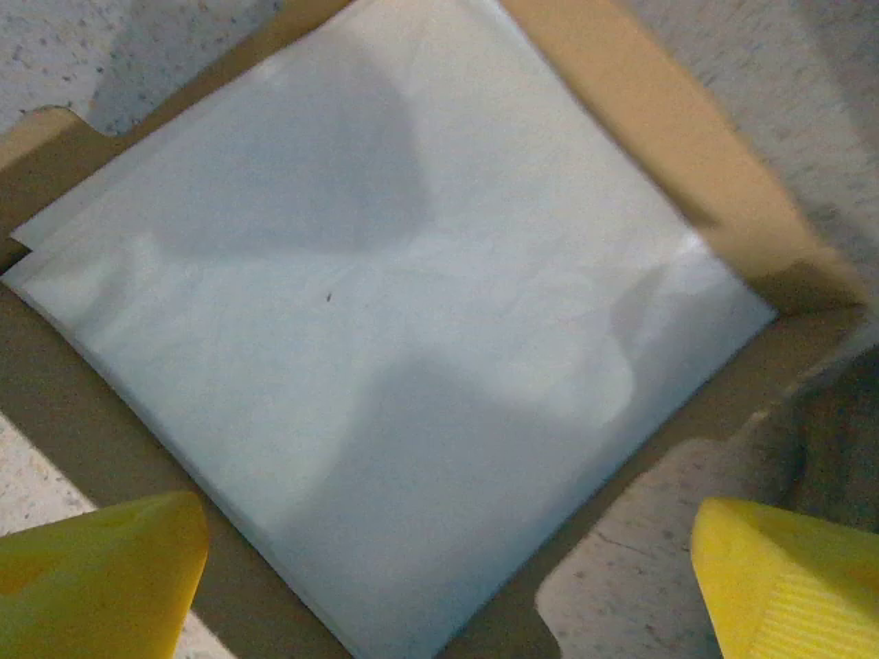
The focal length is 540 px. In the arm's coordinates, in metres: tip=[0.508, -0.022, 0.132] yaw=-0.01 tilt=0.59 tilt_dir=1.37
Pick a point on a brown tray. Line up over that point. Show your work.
Brown tray: pixel (646, 96)
Spot straight below the gripper: (411, 452)
Error right in the picture ~ 0.077 m
Error up in the picture ~ 0.124 m
Picture right, in the arm's axes = (cos(yaw), sin(yaw)) = (cos(-0.01), sin(-0.01)) = (1.000, -0.010)
Picture up, in the arm's axes = (-sin(yaw), cos(yaw)) = (0.010, 1.000)
Move = error right * picture right + error up * picture up = 0.077 * (1.000, -0.010) + 0.124 * (0.010, 1.000) = (0.078, 0.123) m
Target = tip + move = (0.508, -0.022) + (0.078, 0.123) = (0.586, 0.101) m
Length of the move = sqrt(0.078**2 + 0.123**2) = 0.146 m
Lined up before moving (within 0.02 m)? 0.146 >= 0.02, so no
